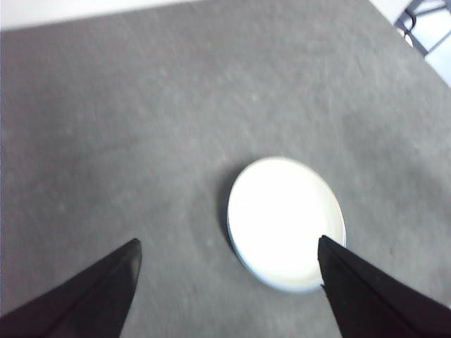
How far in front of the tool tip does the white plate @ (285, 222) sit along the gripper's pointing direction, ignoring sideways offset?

354 mm

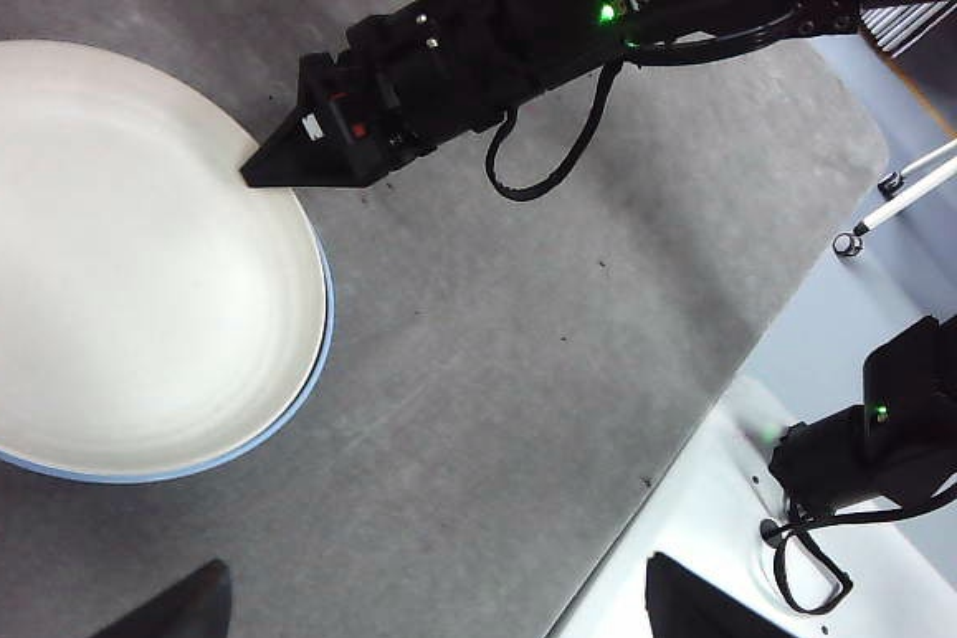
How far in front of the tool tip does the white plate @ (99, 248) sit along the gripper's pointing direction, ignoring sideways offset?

234 mm

